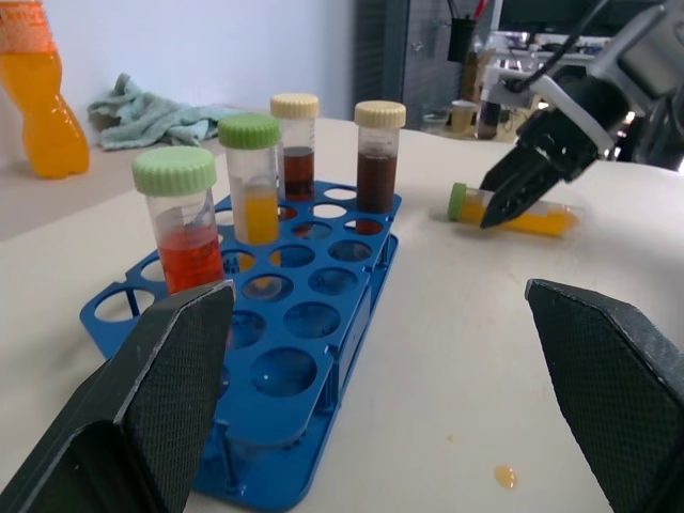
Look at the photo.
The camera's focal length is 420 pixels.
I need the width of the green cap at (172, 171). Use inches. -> 1.3
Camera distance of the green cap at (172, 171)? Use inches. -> 6.8
